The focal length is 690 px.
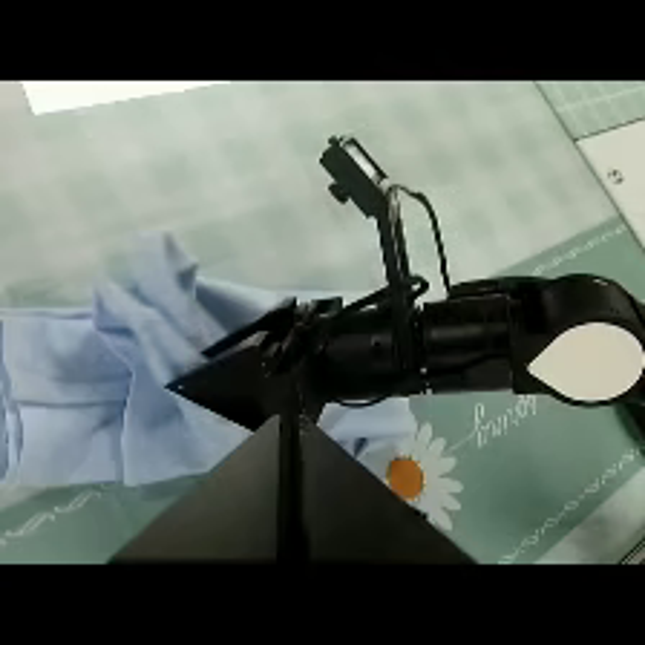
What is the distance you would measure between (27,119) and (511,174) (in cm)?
52.6

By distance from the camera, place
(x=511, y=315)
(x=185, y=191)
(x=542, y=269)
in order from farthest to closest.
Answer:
1. (x=542, y=269)
2. (x=185, y=191)
3. (x=511, y=315)

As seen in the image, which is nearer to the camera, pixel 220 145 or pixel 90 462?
pixel 90 462

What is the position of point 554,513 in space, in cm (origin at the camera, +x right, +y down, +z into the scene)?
(24.6, 17.5, 66.9)

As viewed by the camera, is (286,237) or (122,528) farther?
(286,237)

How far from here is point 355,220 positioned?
676 millimetres

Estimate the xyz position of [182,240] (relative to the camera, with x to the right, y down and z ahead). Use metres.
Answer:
(-0.099, -0.079, 0.585)

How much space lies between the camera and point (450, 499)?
0.622 metres

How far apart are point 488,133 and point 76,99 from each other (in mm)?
466

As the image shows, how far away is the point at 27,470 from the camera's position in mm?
476

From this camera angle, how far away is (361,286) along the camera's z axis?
65.4 cm

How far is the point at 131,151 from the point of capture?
58.9 centimetres

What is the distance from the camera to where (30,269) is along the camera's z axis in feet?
1.709

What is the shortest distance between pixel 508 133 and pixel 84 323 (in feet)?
1.824

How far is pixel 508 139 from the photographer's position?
0.818 meters

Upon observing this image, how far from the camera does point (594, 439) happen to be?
2.390ft

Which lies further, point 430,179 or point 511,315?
point 430,179

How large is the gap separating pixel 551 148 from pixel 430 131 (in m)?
0.189

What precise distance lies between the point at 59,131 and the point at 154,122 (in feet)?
0.272

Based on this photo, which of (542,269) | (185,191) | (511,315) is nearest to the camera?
(511,315)

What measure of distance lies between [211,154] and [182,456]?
0.898 ft

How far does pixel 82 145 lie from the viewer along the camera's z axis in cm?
57.1

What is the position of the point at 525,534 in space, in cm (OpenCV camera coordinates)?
(21.0, 18.7, 64.6)
